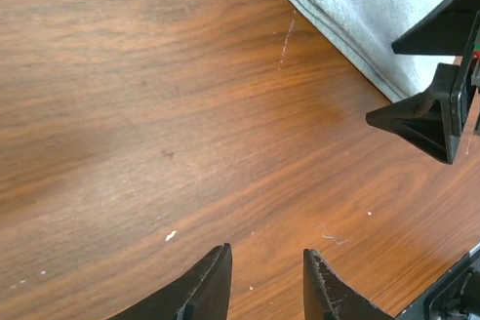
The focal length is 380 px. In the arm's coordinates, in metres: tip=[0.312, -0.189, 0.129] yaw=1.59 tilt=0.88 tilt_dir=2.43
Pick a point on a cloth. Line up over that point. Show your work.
Cloth: pixel (362, 0)
Spot straight below the gripper: (153, 196)
Offset right in the picture ≈ 0.180 m
Offset up in the picture ≈ 0.140 m
Picture right, in the arm's axes = (cos(yaw), sin(yaw)) = (cos(1.59), sin(1.59)) = (-0.019, 1.000)
Picture up, in the arm's axes = (-sin(yaw), cos(yaw)) = (-1.000, -0.019)
Move = offset right × picture right + offset up × picture up = 0.180 × (-0.019, 1.000) + 0.140 × (-1.000, -0.019) = (-0.143, 0.177) m
Goal = tip + move = (0.312, -0.189) + (-0.143, 0.177) = (0.169, -0.012) m
Length of the move = √((-0.143)² + 0.177²) = 0.228 m
Already lined up (within 0.02 m)? 0.228 ≥ 0.02, so no
